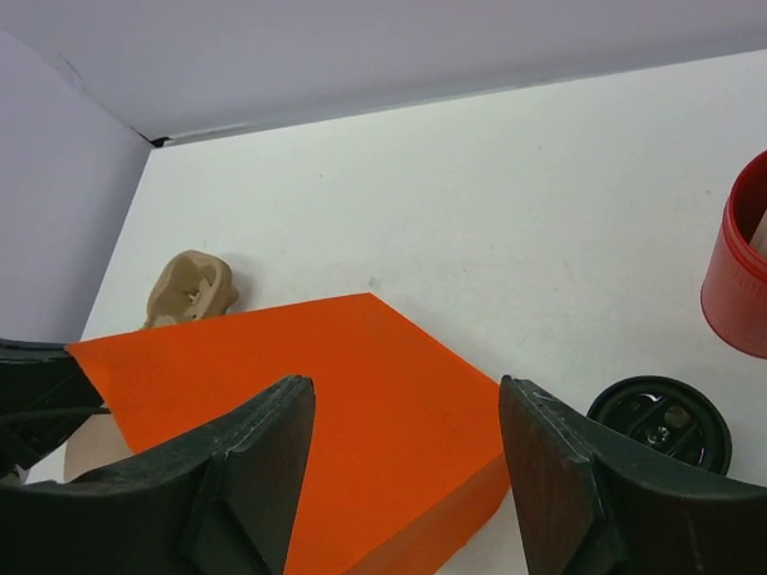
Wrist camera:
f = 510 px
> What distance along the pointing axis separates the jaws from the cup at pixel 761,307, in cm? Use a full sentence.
The approach depth from the fingertips to the cup at pixel 761,307 is about 13.4 cm.
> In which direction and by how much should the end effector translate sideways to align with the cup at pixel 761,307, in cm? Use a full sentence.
The sideways correction needed to align the end effector with the cup at pixel 761,307 is 24.3 cm to the right.
